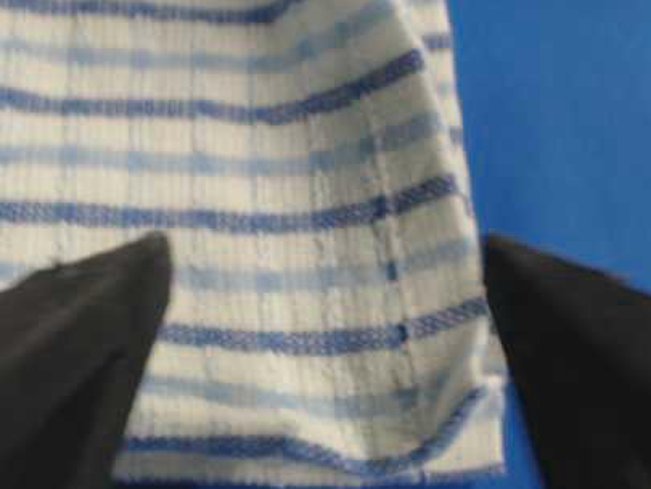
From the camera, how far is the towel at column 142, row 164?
0.211 metres
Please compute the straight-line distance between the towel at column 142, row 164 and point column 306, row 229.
0.036 metres
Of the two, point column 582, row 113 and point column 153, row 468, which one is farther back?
point column 582, row 113
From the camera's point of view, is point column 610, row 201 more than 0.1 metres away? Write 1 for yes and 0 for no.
1
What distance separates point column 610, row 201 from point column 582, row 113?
0.025 metres
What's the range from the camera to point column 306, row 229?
0.214 metres
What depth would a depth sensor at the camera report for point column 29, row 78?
0.214 metres
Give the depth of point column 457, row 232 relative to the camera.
0.204 metres
